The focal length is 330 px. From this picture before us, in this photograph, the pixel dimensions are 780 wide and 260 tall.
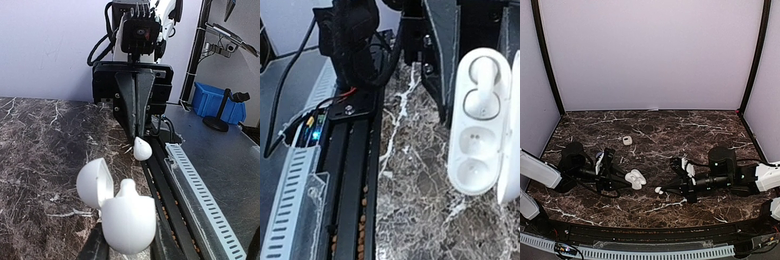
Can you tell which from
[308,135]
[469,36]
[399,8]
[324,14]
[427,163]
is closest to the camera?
[469,36]

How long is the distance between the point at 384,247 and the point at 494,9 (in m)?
0.22

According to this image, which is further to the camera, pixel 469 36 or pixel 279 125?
pixel 279 125

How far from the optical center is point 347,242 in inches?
11.93

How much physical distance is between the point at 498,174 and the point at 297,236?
0.823 ft

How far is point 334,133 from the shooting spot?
441mm

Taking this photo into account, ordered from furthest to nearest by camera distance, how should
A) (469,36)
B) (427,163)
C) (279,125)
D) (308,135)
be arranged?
(279,125)
(308,135)
(427,163)
(469,36)

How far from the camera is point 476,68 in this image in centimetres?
13.6

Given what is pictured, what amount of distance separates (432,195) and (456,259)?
0.08 meters

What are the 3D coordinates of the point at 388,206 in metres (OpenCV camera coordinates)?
(-0.002, 0.077, 0.325)

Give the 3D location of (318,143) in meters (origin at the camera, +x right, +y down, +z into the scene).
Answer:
(-0.097, 0.018, 0.434)

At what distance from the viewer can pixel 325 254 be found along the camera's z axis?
298 mm

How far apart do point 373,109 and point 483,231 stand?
234 millimetres

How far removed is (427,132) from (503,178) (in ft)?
0.89

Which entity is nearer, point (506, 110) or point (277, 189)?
point (506, 110)

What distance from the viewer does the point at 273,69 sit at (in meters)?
0.67

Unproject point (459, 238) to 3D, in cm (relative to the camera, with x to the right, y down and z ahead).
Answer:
(6.1, 9.8, 27.6)

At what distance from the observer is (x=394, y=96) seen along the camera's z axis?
477 mm

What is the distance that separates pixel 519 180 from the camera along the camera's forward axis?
0.403 ft

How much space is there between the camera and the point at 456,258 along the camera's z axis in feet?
0.86

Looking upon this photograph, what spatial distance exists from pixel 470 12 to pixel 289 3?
57.2 cm

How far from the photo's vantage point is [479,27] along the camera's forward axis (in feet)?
0.63
